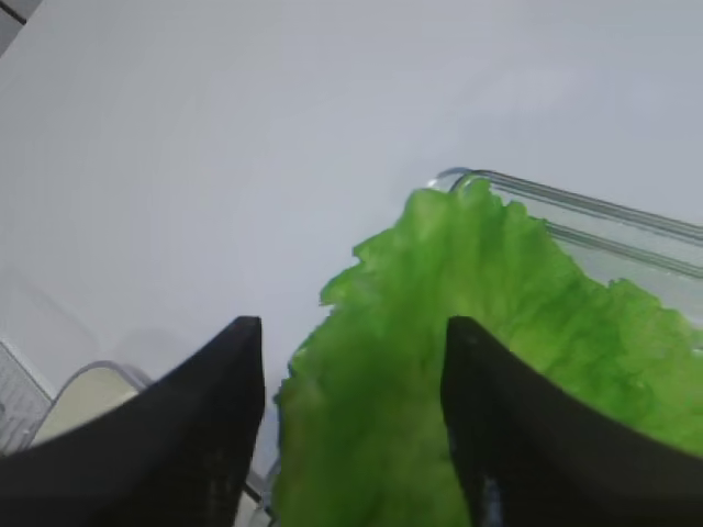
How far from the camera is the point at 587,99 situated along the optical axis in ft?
0.783

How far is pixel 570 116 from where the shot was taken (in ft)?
0.784

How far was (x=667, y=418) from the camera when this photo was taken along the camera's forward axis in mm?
148

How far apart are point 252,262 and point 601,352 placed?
0.185 metres

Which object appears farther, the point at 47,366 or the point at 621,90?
the point at 47,366

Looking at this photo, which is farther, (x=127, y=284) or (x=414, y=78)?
(x=127, y=284)

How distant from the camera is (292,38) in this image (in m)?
0.354

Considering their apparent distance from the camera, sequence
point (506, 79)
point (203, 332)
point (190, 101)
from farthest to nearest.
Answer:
point (190, 101)
point (203, 332)
point (506, 79)

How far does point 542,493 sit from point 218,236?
269mm

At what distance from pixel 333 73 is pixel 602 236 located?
0.192 metres

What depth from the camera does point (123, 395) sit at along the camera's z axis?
0.288 m

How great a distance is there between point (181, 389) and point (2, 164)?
482 millimetres

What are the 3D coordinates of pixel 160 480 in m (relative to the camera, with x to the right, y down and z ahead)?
(-0.022, 0.027, 0.062)

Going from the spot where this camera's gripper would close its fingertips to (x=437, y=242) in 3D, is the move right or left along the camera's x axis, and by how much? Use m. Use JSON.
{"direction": "right", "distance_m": 0.022}

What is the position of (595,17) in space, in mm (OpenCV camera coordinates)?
(114, -108, 255)

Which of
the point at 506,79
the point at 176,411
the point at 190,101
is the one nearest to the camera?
the point at 176,411

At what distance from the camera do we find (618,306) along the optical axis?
6.43 inches

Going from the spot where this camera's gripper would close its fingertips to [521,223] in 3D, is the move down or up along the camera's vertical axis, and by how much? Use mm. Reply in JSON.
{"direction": "up", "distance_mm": 32}

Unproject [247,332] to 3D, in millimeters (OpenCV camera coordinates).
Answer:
(-21, 17, 106)

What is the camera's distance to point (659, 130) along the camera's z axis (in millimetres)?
218

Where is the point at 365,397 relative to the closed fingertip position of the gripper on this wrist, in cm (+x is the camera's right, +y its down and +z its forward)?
(0.3, 1.1, 0.5)

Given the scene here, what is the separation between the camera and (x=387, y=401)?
13.4 centimetres

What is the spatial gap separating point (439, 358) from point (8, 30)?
652 millimetres

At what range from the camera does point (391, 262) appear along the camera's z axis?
0.132m

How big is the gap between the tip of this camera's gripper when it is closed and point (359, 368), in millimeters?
5

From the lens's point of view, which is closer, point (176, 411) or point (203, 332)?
point (176, 411)

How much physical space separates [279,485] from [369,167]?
0.190 meters
